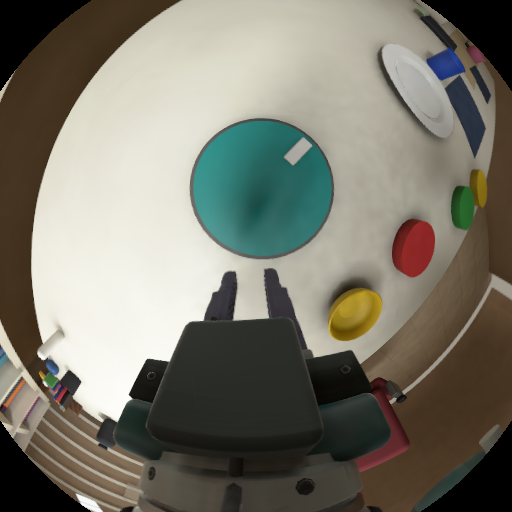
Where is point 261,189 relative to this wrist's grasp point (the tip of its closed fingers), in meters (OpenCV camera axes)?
(0.011, -0.098, 0.038)

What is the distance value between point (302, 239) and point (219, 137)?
16.3 centimetres

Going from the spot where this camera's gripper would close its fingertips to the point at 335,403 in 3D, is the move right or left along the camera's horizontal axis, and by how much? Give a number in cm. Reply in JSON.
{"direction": "right", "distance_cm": 2.8}

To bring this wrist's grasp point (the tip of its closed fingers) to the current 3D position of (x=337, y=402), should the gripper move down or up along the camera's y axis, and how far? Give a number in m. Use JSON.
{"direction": "down", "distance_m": 0.023}

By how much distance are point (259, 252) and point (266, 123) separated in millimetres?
162

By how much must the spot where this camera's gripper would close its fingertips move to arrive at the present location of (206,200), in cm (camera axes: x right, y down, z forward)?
(-5.4, -8.6, 4.0)

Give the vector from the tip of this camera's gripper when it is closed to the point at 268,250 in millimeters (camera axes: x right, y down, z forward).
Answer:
(21, -27, 62)

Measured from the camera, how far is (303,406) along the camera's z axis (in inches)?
0.90

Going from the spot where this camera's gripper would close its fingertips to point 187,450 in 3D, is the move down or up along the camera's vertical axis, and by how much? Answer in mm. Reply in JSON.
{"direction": "down", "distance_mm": 16}

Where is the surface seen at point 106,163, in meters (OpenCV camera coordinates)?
(-0.230, -0.143, 0.190)

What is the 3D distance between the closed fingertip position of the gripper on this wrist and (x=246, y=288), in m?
0.10

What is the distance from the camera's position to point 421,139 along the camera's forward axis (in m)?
0.18

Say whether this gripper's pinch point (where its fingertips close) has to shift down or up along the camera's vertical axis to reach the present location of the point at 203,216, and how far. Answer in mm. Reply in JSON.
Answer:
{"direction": "up", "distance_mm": 68}

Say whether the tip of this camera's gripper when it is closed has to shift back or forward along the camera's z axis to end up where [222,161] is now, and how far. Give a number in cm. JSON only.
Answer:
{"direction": "forward", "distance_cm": 2.5}

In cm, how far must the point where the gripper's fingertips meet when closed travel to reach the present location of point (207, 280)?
10.9

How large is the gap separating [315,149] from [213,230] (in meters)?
0.16

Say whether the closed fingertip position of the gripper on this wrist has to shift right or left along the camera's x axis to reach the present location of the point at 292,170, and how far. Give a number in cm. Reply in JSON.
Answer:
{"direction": "right", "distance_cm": 4.8}

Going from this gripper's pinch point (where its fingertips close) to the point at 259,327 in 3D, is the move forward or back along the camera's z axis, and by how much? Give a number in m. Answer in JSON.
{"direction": "back", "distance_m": 0.123}

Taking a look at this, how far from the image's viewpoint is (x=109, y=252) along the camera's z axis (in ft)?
0.77

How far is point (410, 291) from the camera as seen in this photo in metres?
0.28
